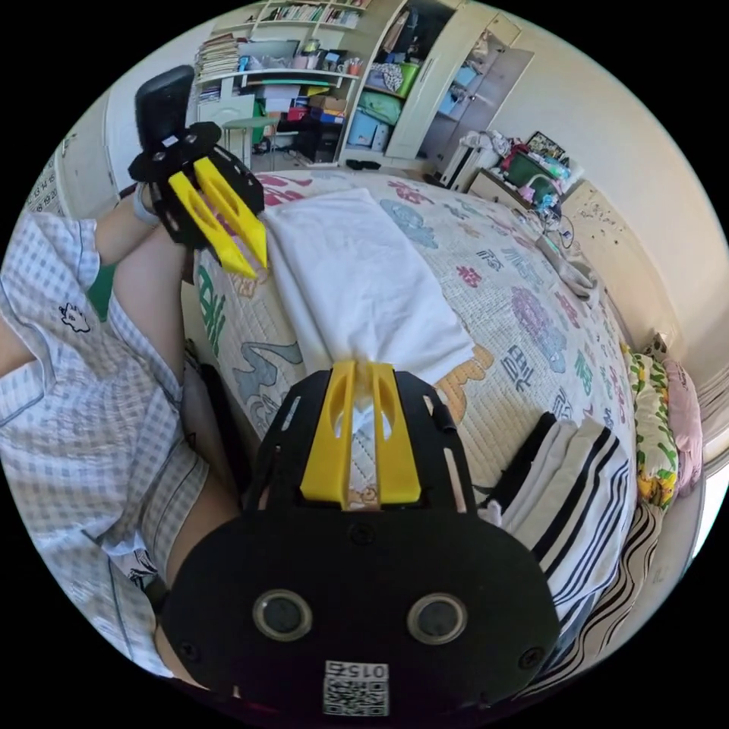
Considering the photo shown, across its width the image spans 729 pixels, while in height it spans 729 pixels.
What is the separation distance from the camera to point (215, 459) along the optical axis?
0.431 metres

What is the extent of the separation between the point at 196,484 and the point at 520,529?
490mm

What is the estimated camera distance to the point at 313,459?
68 millimetres

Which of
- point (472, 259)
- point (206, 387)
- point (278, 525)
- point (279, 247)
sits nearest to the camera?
point (278, 525)

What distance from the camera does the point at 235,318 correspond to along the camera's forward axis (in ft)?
0.755

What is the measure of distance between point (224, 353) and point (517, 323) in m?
0.486

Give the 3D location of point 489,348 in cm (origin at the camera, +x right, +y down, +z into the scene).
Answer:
(18.7, -3.1, 28.4)

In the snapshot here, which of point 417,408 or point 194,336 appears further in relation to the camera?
point 194,336

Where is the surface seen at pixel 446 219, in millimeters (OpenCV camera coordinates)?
(200, -363, 419)

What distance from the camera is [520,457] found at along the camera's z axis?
0.724 ft

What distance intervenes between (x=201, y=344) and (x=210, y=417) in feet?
0.930

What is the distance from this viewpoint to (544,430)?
0.227 metres

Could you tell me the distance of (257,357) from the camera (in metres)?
0.218

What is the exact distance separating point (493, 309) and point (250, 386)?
1.286 feet

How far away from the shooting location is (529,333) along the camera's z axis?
1.071 ft

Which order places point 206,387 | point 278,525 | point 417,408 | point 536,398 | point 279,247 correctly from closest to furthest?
point 278,525 < point 417,408 < point 279,247 < point 536,398 < point 206,387

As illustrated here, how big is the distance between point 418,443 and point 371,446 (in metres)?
0.126

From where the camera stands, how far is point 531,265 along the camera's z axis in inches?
19.18

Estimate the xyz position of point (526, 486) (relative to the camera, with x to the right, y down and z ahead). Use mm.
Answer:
(182, 130, 174)

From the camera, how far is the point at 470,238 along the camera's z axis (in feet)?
1.328

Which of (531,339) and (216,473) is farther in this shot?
(216,473)

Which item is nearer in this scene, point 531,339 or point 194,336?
point 531,339

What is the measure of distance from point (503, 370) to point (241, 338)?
14.03 inches
